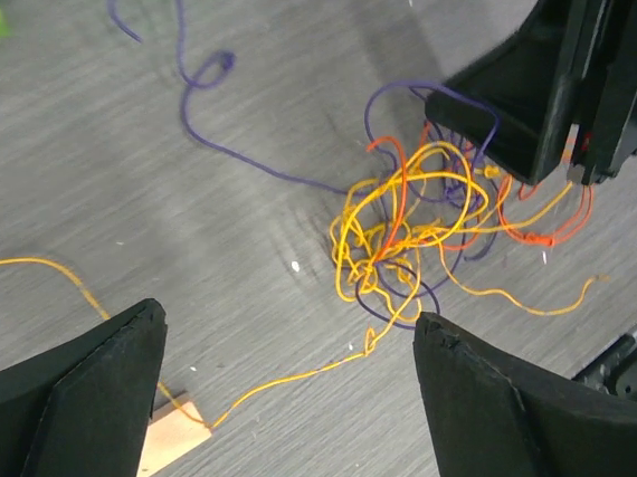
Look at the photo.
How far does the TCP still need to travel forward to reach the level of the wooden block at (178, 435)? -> 1.0 cm
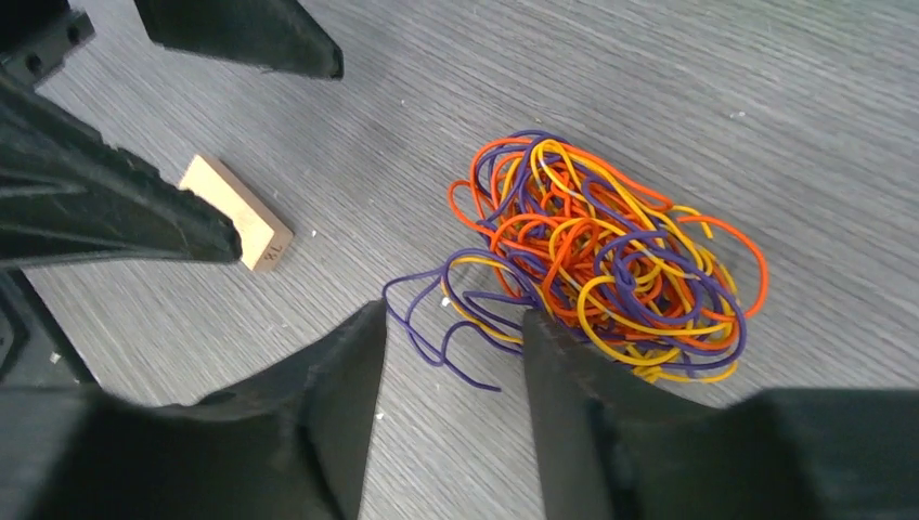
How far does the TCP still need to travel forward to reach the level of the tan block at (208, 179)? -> 11.0 cm
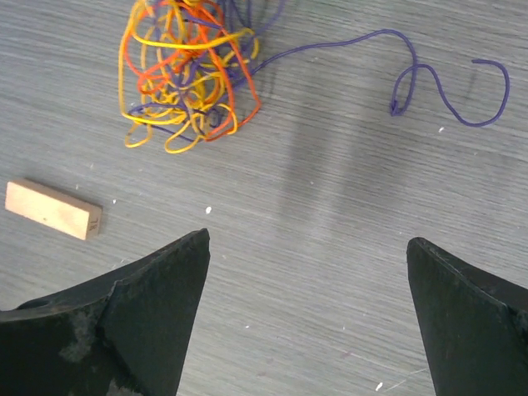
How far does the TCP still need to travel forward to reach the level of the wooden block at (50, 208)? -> 9.1 cm
